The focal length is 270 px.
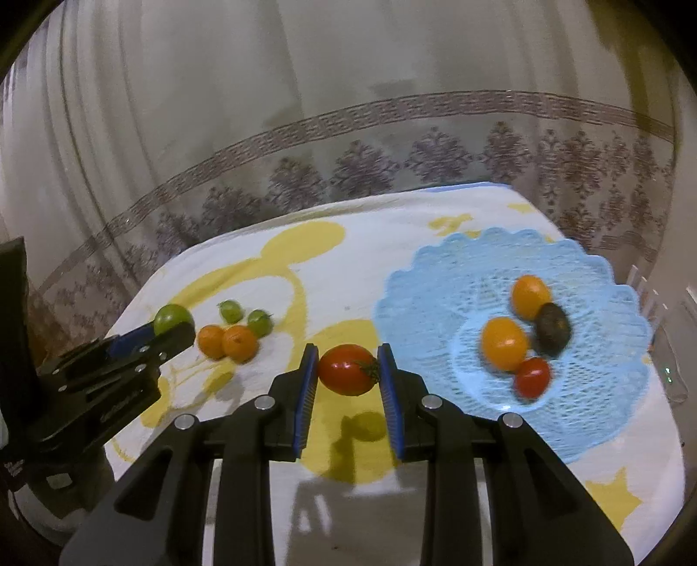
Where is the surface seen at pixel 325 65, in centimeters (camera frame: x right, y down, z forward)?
(-3.9, -40.8, 37.1)

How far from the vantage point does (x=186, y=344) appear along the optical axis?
0.524ft

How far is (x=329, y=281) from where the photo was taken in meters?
0.333

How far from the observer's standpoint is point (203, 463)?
5.7 cm

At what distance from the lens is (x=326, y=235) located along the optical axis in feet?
1.414

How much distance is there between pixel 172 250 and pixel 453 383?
29.51 inches

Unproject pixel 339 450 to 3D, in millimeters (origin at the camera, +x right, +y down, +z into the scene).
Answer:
(-5, 123, 172)

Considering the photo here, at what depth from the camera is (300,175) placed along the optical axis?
1.762ft

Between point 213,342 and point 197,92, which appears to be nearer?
point 213,342

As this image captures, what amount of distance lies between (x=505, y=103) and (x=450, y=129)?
0.467 ft

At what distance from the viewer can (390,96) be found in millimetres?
409

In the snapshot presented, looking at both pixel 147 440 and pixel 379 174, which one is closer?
pixel 147 440

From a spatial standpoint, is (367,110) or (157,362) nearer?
(157,362)

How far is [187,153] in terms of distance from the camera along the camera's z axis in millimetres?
479

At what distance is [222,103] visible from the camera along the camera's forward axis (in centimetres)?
41.0

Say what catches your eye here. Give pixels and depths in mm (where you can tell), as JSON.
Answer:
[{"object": "red tomato", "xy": [347, 368], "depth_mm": 117}, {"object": "dark fruit", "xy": [552, 329], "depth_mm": 157}, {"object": "blue lace basket", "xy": [435, 278]}]

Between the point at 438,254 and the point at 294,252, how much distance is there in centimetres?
24.2

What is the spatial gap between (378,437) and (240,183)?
0.545m
